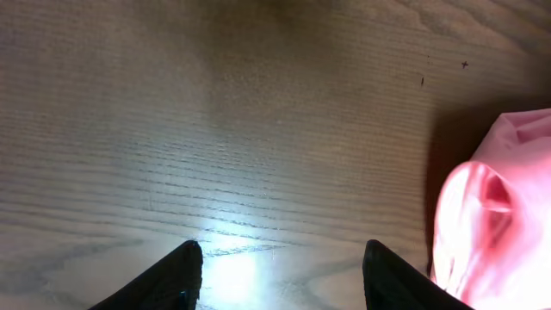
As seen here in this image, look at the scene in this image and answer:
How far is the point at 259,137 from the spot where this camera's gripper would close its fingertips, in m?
0.12

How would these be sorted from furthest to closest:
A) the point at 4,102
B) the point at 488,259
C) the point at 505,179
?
1. the point at 488,259
2. the point at 505,179
3. the point at 4,102

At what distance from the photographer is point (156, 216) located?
0.20 m

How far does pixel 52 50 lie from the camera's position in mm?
167

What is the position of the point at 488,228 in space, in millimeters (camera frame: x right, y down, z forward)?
(177, 61, 232)

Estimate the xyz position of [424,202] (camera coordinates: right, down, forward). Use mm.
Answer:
(127, 41, 242)

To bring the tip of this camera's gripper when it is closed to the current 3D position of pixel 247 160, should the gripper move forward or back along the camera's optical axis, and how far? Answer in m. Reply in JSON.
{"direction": "forward", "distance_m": 0.110}

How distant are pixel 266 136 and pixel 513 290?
259 millimetres

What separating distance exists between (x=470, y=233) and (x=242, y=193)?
195 mm

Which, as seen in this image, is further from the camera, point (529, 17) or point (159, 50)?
point (529, 17)

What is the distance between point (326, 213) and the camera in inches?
8.92

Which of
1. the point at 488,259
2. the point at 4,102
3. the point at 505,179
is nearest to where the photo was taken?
the point at 4,102

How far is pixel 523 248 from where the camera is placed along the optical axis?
23.6 cm

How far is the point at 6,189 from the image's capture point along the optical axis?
7.07 inches

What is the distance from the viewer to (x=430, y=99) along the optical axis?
0.22 metres

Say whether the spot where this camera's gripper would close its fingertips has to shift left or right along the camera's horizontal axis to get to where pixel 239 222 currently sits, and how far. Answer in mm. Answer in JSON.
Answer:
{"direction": "left", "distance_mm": 28}

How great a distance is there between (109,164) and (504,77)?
1.027ft

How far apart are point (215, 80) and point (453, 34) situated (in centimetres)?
18.3

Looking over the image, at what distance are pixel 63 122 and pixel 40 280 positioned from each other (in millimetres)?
115

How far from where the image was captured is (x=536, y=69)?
233mm

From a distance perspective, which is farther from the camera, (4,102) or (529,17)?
(529,17)

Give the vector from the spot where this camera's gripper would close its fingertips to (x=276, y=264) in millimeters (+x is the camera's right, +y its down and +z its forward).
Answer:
(0, 55, 133)

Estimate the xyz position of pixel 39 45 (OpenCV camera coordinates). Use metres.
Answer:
(-0.143, -0.066, 0.166)

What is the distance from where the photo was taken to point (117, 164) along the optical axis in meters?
0.19

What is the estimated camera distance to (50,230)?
7.48 inches

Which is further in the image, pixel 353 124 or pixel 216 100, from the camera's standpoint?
pixel 353 124
